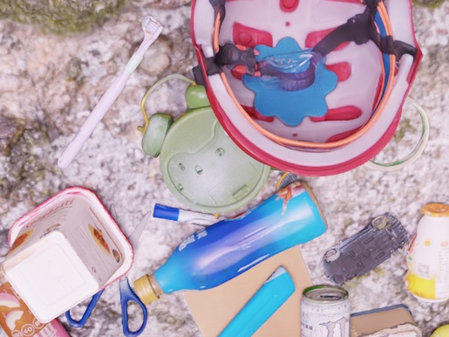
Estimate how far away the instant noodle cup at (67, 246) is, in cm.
84.8
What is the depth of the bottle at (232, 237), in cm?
87.3
